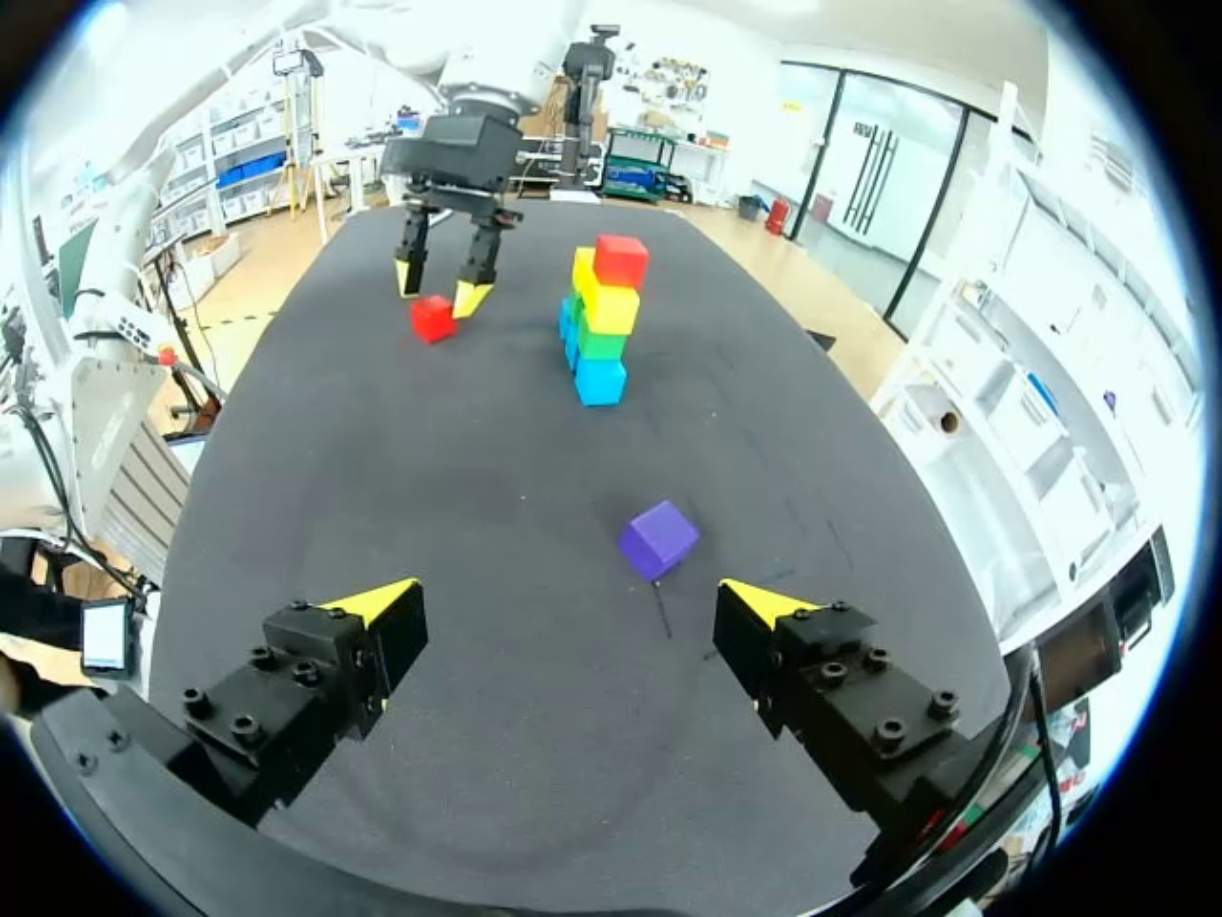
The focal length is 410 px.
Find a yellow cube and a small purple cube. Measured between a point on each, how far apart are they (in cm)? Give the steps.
Yellow cube: pixel (613, 306), depth: about 26.8 cm
Small purple cube: pixel (659, 535), depth: about 21.1 cm
Gap across the image: about 14.6 cm
Depth gap = 26.8 - 21.1 = 5.7 cm
Straight-line distance = sqrt(gap across the image^2 + depth gap^2) = sqrt(14.6^2 + 5.7^2) = 15.7 cm
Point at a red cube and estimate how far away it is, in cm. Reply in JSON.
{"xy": [621, 256], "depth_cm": 25.3}
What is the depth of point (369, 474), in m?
0.24
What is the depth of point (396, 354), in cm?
32.8
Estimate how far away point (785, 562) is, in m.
0.24
